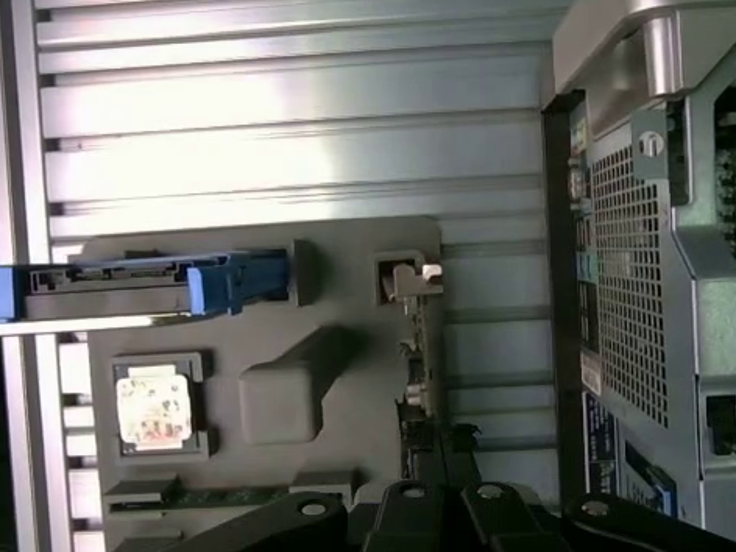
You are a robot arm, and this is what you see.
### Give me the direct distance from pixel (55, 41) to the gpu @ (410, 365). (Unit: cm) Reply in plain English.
The real-world distance between pixel (55, 41) and the gpu @ (410, 365) is approximately 30.1 centimeters.

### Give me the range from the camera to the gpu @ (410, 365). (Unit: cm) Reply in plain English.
The gpu @ (410, 365) lies at roughly 30.3 centimeters from the camera.

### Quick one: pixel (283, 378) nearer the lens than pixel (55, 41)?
yes

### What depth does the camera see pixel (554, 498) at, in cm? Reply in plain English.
Measured from the camera, pixel (554, 498) is 37.0 centimeters away.

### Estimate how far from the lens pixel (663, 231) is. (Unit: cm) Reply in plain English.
Pixel (663, 231) lies at roughly 21.4 centimeters from the camera.

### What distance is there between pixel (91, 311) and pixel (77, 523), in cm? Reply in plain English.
Taking depth into account, pixel (91, 311) and pixel (77, 523) are 24.0 centimeters apart.

